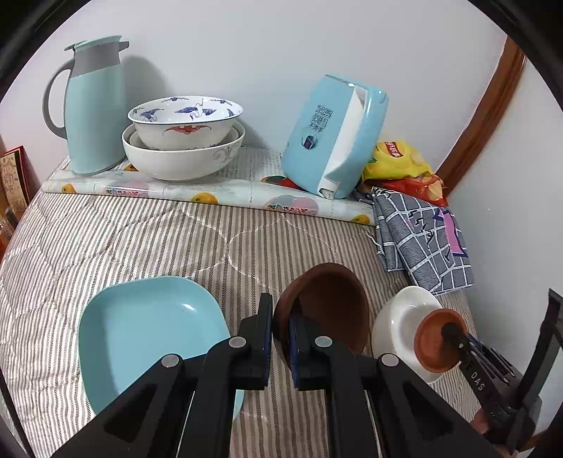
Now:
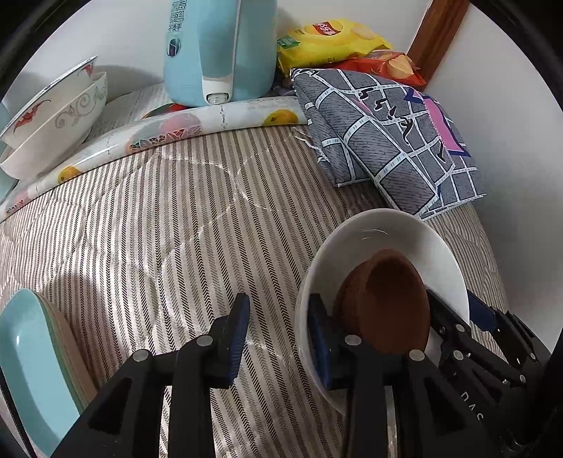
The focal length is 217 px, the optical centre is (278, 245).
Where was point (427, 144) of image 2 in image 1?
[439, 249]
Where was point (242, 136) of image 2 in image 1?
[337, 224]
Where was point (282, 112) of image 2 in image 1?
[362, 216]
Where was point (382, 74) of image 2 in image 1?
[422, 196]
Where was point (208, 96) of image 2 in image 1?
[322, 189]
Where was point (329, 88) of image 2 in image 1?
[396, 211]
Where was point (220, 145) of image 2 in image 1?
[324, 227]
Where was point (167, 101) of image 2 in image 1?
[280, 173]
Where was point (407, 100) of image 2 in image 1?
[434, 218]
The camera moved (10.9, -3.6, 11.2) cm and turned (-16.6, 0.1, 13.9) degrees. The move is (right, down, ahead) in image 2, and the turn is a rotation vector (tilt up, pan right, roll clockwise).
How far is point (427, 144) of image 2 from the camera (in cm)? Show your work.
Same point in image 1: (439, 249)
Lens distortion: too large to triangulate
Depth by eye ≈ 20.2 cm
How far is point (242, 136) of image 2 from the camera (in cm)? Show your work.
Same point in image 1: (337, 224)
Lens distortion: too large to triangulate
Depth by eye ≈ 20.3 cm
